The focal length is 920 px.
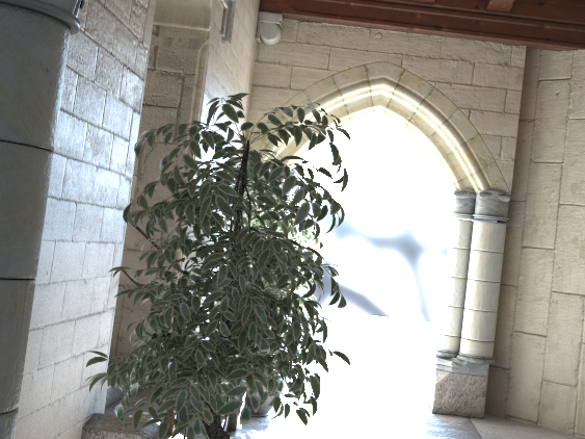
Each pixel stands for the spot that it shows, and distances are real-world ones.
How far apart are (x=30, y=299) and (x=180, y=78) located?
3672 mm

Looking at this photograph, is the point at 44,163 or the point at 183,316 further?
the point at 183,316

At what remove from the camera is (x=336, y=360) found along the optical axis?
9814 mm

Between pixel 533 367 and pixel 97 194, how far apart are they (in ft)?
15.1

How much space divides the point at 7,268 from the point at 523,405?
607cm

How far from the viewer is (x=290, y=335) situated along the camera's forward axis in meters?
2.83

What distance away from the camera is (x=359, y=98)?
7.34 metres

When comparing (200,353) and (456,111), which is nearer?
(200,353)

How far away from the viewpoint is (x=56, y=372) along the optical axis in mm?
3217

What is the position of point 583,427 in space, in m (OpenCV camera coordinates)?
(2.14, 1.53, 6.68)

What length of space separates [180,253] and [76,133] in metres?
2.17

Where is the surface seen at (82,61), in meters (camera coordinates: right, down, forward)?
(-0.68, -0.52, 3.07)

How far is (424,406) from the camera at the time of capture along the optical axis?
7380 mm

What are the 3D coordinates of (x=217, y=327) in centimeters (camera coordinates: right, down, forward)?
(-22, 31, 274)

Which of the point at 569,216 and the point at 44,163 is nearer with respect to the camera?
the point at 44,163

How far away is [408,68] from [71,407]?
14.9ft

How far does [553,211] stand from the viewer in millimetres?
7052

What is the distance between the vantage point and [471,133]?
7148 millimetres

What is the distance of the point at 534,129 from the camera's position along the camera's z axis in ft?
23.8

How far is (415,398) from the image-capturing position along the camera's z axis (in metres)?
7.71

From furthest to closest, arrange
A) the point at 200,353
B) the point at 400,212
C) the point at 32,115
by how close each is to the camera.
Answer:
the point at 400,212 > the point at 200,353 > the point at 32,115

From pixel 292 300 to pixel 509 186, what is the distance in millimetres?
4565

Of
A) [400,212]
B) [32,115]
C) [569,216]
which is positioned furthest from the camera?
[400,212]
